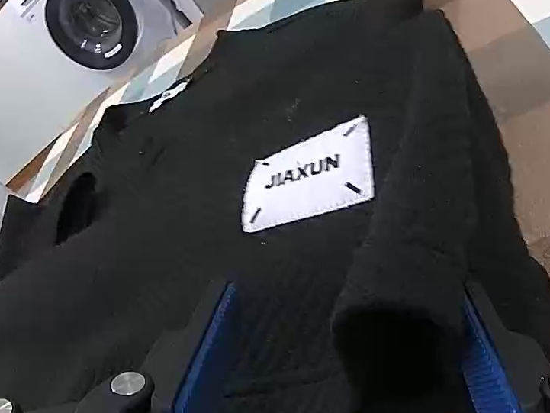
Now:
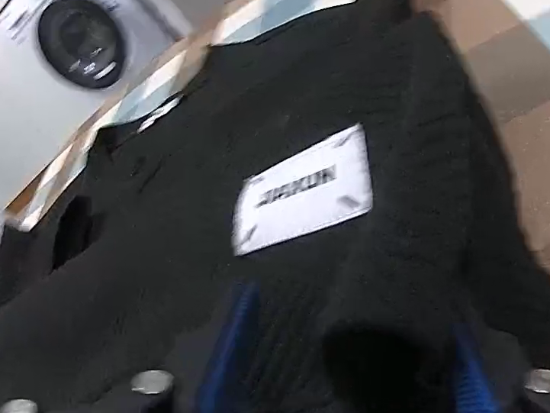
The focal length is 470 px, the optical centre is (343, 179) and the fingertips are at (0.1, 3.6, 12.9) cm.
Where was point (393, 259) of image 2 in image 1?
[402, 246]
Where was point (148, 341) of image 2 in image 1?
[148, 323]
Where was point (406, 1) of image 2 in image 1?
out of view
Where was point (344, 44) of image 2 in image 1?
[353, 37]
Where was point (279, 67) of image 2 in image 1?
[288, 56]
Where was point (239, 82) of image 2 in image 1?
[248, 69]
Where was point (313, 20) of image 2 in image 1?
[324, 12]
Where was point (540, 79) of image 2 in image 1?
[541, 81]
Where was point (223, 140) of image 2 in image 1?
[230, 125]
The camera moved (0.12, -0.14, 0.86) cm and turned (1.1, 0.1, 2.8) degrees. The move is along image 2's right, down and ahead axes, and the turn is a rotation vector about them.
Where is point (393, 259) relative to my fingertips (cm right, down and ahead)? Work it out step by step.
In image 1: (402, 246)
Lens distortion: too large to triangulate
Estimated depth ≈ 11.3 cm
Right of the camera = (x − centre x) × depth ÷ focal length = (393 − 343) × 11.3 ÷ 470 = 1.2 cm
Down from the camera = (y − centre y) × depth ÷ focal length = (259 − 179) × 11.3 ÷ 470 = 1.9 cm
From the fingertips = (right, down, depth) − fingertips = (1.2, 1.9, 11.3) − (0.1, 3.6, 12.9) = (1.1, -1.7, -1.6) cm
Between the fingers? no
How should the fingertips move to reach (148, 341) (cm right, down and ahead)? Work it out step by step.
In image 1: (148, 323)
Lens distortion: too large to triangulate
Estimated depth ≈ 19.0 cm
Right of the camera ≈ -8.8 cm
Down from the camera ≈ 7.3 cm
From the fingertips = (right, down, depth) − fingertips = (-8.8, 7.3, 19.0) − (0.1, 3.6, 12.9) = (-8.9, 3.7, 6.1) cm
Between the fingers? no
